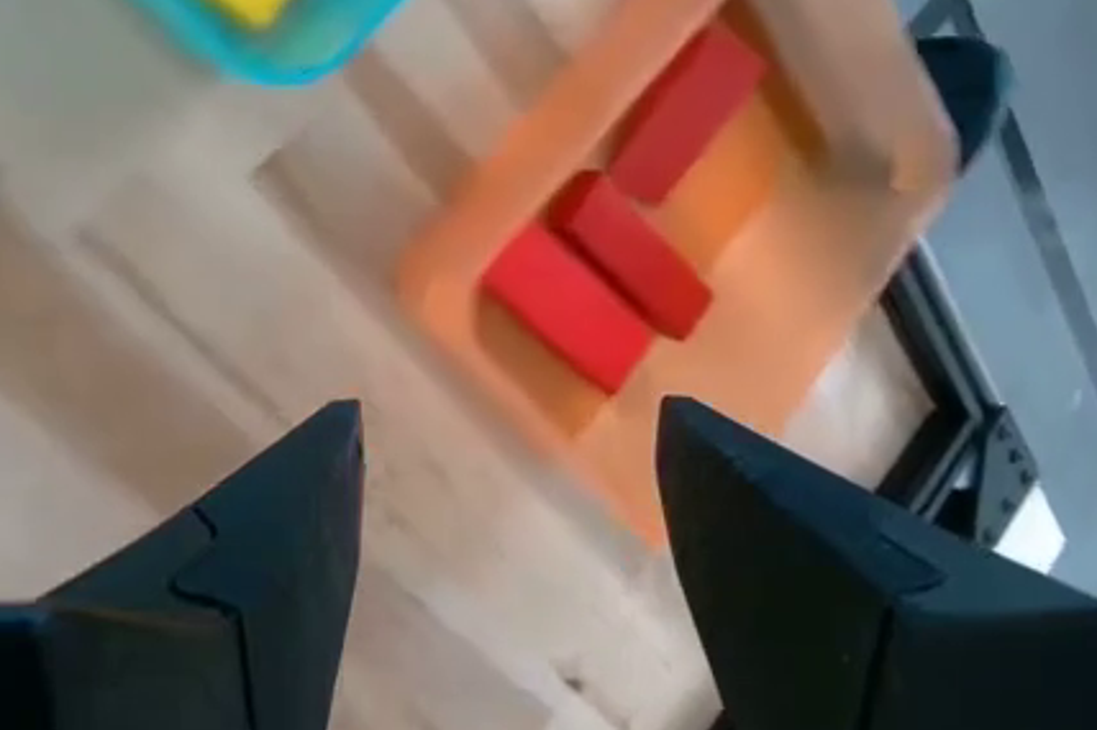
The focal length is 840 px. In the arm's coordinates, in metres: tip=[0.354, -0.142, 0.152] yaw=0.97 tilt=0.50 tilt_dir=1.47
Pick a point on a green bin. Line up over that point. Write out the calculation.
Green bin: pixel (293, 14)
Spot straight below the gripper: (248, 291)
Error right in the image ≈ 0.012 m
Error up in the image ≈ 0.081 m
Image right, in the arm's axes = (cos(yaw), sin(yaw)) = (cos(0.97), sin(0.97)) = (0.565, 0.825)
Image up, in the arm's axes = (-sin(yaw), cos(yaw)) = (-0.825, 0.565)
Move = error right × image right + error up × image up = 0.012 × (0.565, 0.825) + 0.081 × (-0.825, 0.565) = (-0.060, 0.056) m
New position = tip + move = (0.354, -0.142) + (-0.060, 0.056) = (0.294, -0.086) m
Distance to move = √((-0.060)² + 0.056²) = 0.082 m
Lined up to begin with (within 0.02 m)? 0.082 ≥ 0.02, so no
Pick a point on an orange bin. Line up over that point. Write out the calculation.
Orange bin: pixel (811, 113)
Spot straight below the gripper: (248, 291)
Error right in the image ≈ 0.225 m
Error up in the image ≈ 0.062 m
Image right, in the arm's axes = (cos(yaw), sin(yaw)) = (cos(0.97), sin(0.97)) = (0.565, 0.825)
Image up, in the arm's axes = (-sin(yaw), cos(yaw)) = (-0.825, 0.565)
Move = error right × image right + error up × image up = 0.225 × (0.565, 0.825) + 0.062 × (-0.825, 0.565) = (0.076, 0.221) m
New position = tip + move = (0.354, -0.142) + (0.076, 0.221) = (0.430, 0.079) m
Distance to move = √(0.076² + 0.221²) = 0.234 m
Lined up to begin with (within 0.02 m)? 0.234 ≥ 0.02, so no
